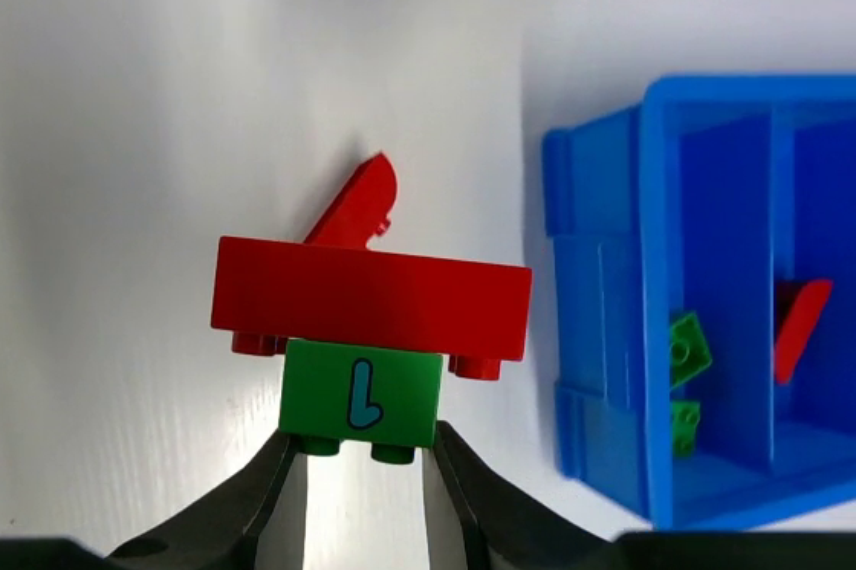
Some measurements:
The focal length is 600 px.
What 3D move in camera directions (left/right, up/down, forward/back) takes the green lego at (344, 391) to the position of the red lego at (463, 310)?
24 millimetres right, 16 millimetres up and 0 millimetres forward
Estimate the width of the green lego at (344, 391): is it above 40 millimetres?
No
